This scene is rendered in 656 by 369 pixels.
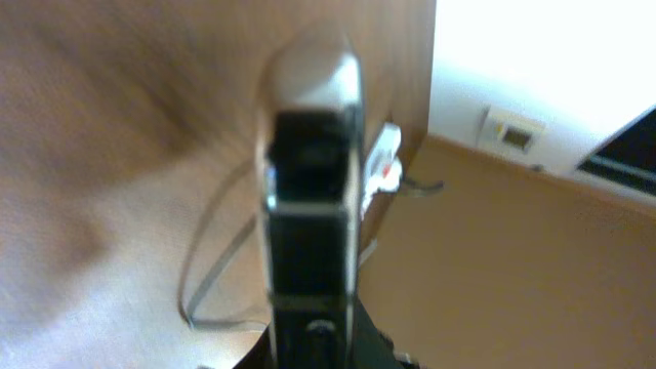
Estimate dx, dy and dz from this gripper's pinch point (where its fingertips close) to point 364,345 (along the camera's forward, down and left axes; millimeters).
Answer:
(-33, -4, -8)

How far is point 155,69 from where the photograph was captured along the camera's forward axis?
0.587 feet

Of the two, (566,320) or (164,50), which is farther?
(566,320)

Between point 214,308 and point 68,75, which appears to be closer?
point 68,75

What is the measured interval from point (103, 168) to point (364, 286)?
2.677 ft

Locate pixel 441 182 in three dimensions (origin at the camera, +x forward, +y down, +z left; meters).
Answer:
(0.937, -0.006, -0.318)

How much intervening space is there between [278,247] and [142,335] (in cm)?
26.1

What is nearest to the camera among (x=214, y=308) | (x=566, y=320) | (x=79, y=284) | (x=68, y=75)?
(x=68, y=75)

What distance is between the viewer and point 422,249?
0.89 meters

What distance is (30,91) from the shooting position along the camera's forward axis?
0.14 m

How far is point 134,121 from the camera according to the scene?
18.0cm

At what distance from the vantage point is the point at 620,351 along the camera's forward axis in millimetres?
700

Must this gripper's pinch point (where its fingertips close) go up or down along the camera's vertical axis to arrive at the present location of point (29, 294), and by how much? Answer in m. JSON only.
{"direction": "down", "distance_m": 0.022}

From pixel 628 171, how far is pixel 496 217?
287 mm

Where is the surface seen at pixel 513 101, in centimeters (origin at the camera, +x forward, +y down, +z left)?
(69.8, -17.6, -39.0)

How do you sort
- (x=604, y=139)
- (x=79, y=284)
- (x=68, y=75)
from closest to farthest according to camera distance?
1. (x=68, y=75)
2. (x=79, y=284)
3. (x=604, y=139)

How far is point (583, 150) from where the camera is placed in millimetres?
733

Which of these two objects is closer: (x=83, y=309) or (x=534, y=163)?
(x=83, y=309)

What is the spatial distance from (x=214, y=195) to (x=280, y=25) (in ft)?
0.46

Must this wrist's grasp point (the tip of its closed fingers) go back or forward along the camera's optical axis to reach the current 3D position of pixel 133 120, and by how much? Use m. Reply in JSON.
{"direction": "forward", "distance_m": 0.084}

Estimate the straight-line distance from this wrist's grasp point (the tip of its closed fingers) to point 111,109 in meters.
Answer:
0.15

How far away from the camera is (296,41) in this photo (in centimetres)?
27.6

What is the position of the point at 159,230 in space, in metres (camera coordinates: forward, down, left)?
(0.227, 0.031, 0.116)

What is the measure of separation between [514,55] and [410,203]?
46.9 cm

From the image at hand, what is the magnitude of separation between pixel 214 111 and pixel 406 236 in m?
0.77

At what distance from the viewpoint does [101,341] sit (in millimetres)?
222

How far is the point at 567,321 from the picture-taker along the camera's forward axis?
2.427 ft
